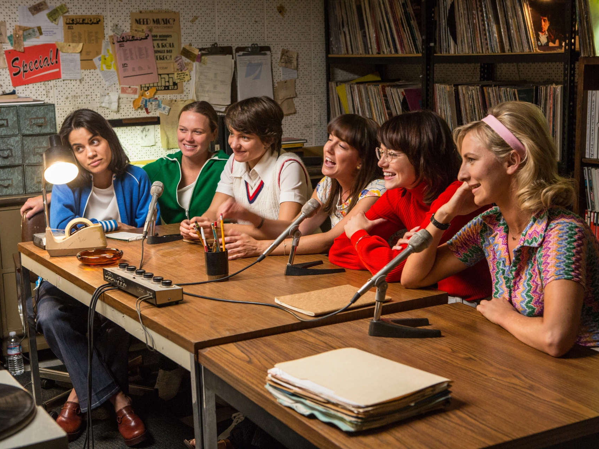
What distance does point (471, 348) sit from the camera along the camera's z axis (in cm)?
139

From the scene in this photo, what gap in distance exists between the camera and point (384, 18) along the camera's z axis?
3.83 meters

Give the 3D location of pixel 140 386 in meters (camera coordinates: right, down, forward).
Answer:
(-0.68, 0.69, 2.80)

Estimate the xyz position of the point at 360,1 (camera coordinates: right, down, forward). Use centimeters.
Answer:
(38, -137, 404)

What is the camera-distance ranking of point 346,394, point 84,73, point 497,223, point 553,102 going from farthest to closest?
point 84,73 → point 553,102 → point 497,223 → point 346,394

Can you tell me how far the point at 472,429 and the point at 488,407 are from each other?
10 centimetres

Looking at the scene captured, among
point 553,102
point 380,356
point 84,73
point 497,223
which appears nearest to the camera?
point 380,356

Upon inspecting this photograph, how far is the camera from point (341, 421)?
1022 millimetres

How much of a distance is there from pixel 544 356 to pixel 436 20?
2515mm

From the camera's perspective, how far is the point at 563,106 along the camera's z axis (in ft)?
9.18

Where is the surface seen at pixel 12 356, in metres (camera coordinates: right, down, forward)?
(-1.40, 0.65, 3.22)

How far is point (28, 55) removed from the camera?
11.4ft

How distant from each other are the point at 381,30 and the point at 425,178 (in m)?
2.12

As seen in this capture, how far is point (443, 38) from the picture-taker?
135 inches

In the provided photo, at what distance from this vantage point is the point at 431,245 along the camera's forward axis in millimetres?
1677

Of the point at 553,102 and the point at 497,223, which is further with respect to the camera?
the point at 553,102

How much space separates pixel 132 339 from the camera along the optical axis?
9.40ft

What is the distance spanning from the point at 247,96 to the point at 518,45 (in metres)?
1.76

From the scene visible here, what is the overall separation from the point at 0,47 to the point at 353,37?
205 centimetres

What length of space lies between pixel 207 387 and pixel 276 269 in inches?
28.1

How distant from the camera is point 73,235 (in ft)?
7.48

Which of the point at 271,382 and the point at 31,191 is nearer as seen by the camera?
the point at 271,382

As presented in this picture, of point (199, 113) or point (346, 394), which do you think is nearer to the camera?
point (346, 394)
